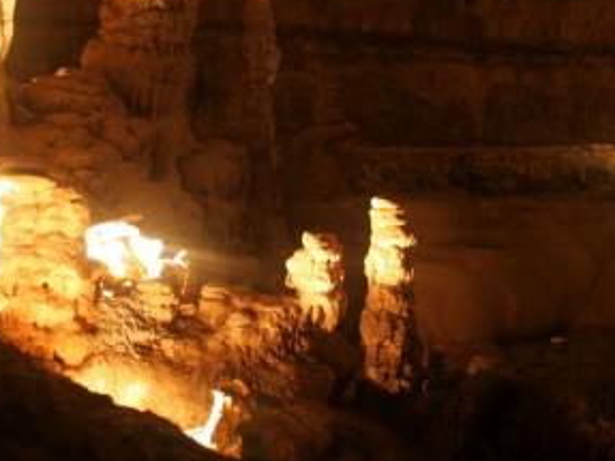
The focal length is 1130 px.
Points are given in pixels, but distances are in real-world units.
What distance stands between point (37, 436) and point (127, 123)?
17.2ft

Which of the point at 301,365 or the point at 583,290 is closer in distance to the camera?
the point at 301,365

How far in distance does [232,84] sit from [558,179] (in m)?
5.30

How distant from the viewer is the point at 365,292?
10.2 m

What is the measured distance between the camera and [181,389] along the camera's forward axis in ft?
25.9

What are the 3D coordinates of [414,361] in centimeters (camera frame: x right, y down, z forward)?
(85, 104, 940)

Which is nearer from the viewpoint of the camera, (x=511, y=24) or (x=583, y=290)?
(x=583, y=290)

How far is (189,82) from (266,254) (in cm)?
174

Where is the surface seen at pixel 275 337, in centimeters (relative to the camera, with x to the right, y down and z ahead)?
(-25, 79, 847)

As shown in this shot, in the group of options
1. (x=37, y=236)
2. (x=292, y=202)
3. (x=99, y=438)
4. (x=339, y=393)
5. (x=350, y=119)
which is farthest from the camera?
(x=350, y=119)

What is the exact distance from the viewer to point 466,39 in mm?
15890

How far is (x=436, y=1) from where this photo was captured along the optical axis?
15729mm

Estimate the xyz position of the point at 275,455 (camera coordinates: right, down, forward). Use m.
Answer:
(-0.21, 1.38, 7.11)

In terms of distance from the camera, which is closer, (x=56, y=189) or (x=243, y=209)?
(x=56, y=189)

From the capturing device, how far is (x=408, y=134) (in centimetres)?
1515

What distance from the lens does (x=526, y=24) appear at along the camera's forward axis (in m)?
16.2

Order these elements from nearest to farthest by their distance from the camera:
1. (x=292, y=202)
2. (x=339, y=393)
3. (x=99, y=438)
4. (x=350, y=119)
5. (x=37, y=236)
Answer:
1. (x=99, y=438)
2. (x=37, y=236)
3. (x=339, y=393)
4. (x=292, y=202)
5. (x=350, y=119)

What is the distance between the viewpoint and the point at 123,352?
7.80m

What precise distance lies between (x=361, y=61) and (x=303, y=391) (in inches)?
286

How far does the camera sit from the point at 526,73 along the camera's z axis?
1589 cm

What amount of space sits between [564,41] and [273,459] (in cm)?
1101

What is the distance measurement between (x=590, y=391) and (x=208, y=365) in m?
3.20

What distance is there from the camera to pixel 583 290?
12.1m
